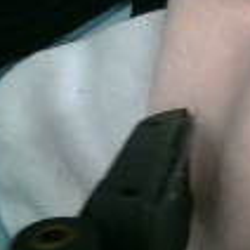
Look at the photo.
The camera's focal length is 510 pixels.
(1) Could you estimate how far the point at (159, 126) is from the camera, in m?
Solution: approx. 0.091 metres
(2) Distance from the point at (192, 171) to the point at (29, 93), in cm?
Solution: approx. 5.2 centimetres
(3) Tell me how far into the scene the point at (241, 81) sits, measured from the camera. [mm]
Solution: approx. 85 millimetres
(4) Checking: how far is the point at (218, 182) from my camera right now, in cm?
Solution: approx. 8.4 centimetres
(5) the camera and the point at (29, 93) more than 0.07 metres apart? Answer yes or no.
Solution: yes
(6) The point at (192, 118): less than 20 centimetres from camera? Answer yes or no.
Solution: yes
